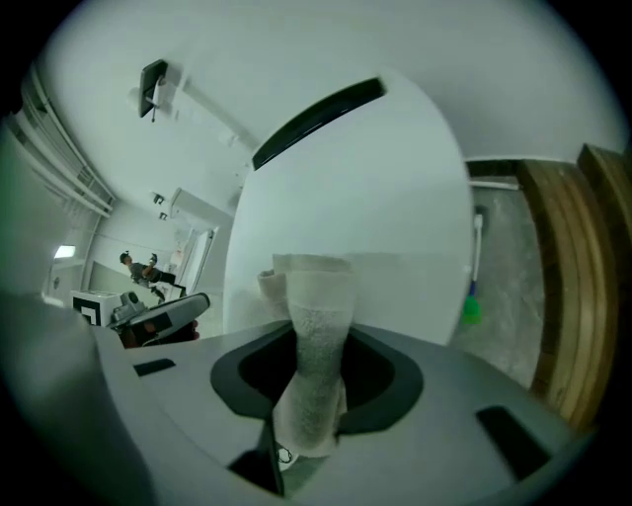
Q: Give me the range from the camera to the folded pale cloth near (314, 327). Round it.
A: 8 centimetres, roughly.
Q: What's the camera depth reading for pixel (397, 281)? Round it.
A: It's roughly 9 centimetres from the lens.
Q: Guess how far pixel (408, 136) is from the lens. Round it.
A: That's 11 centimetres.
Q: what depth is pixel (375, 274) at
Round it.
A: That's 11 centimetres.
